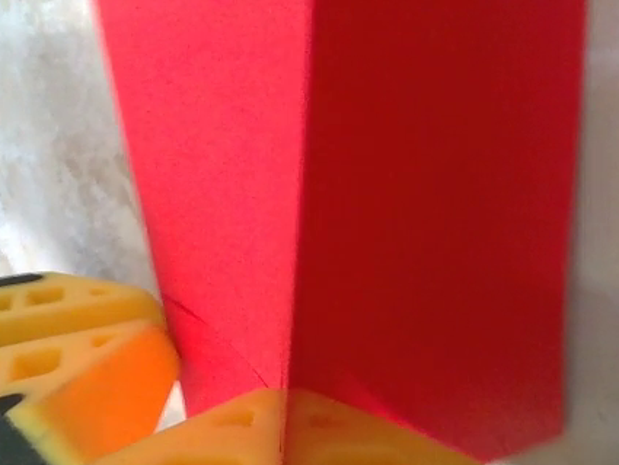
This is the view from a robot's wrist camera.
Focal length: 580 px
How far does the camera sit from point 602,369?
7.4 centimetres

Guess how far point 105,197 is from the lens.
16.5 centimetres

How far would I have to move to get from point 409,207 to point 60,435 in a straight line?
7.6 centimetres

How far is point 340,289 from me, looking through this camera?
8.4 centimetres

